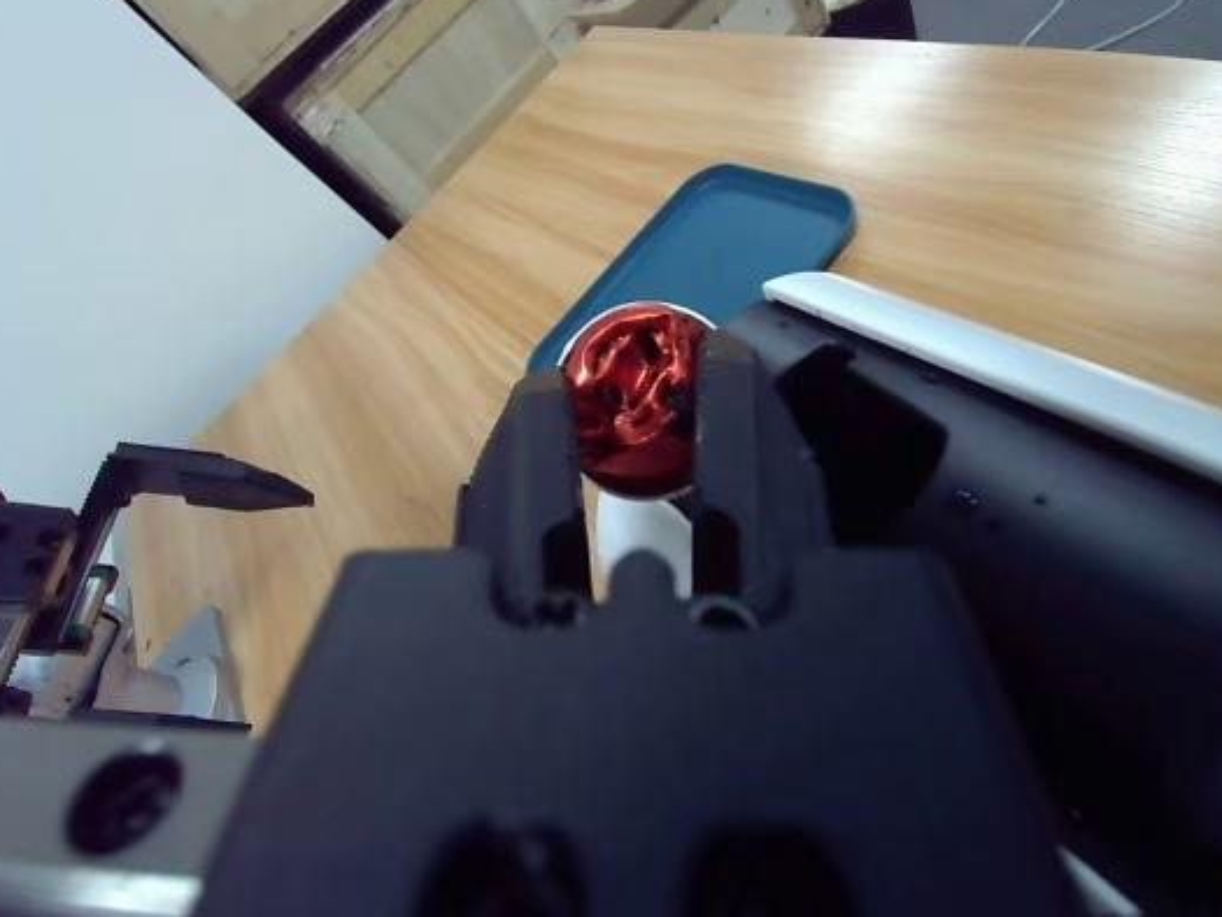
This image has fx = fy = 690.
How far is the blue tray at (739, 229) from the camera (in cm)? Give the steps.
True size ≈ 24.0 cm
Opposite edges: (542, 339), (822, 186)
Size in the image = √((822 − 542)² + (339 − 186)²) = 319 px
Distance = focal length × true size / size in the image = 690 × 24.0 / 319 = 51.9 cm
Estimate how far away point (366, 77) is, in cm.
96.2
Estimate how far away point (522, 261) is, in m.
0.656
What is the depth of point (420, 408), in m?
0.606
